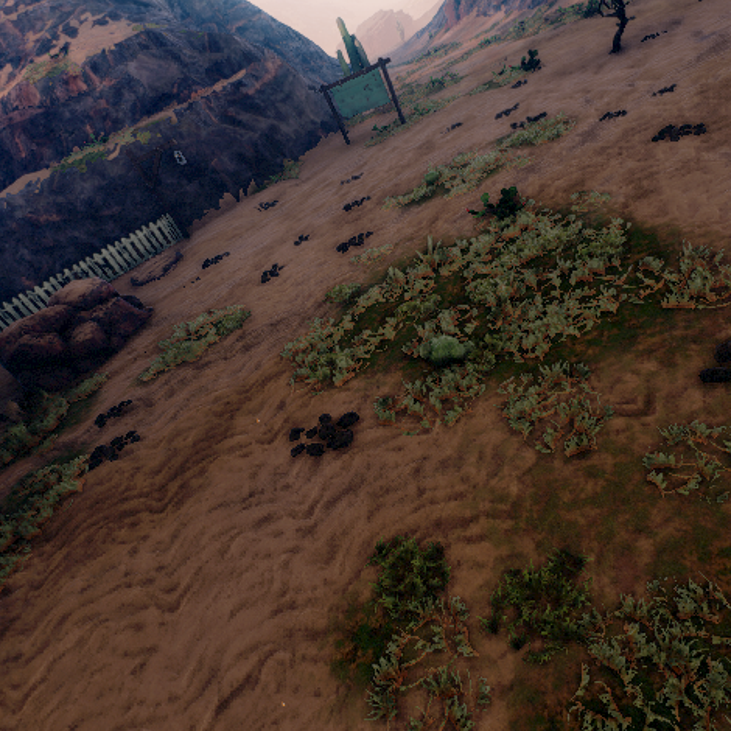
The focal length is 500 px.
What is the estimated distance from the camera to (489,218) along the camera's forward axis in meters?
8.32

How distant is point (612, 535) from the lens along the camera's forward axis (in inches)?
127

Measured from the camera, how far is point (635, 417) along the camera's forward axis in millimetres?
3894

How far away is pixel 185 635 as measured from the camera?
166 inches

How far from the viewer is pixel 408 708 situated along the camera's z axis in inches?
117

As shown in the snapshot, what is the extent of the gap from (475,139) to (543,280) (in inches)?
321

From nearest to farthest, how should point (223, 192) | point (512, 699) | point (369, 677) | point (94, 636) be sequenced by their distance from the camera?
point (512, 699), point (369, 677), point (94, 636), point (223, 192)

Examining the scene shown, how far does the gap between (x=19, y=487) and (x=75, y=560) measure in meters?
2.80

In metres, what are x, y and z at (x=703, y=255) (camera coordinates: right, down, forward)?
(3.64, -1.17, 5.14)

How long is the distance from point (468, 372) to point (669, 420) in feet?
6.64

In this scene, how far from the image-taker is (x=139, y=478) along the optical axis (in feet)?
21.0

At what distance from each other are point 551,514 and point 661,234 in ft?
13.6

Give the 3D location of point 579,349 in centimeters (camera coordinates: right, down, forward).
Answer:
(216, -16, 487)

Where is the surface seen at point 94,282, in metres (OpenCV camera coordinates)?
(-6.25, -1.91, 12.09)

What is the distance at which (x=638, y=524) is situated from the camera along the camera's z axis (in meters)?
3.20

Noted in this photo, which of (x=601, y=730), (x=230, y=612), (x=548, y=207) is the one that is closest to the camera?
(x=601, y=730)

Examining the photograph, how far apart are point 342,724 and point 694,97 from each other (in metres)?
10.7

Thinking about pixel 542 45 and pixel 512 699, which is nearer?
pixel 512 699

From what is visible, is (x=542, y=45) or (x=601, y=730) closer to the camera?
(x=601, y=730)

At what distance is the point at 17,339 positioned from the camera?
11.0 metres

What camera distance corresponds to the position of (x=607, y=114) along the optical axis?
385 inches

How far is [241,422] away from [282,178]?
15.6 metres

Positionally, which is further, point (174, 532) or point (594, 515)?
point (174, 532)
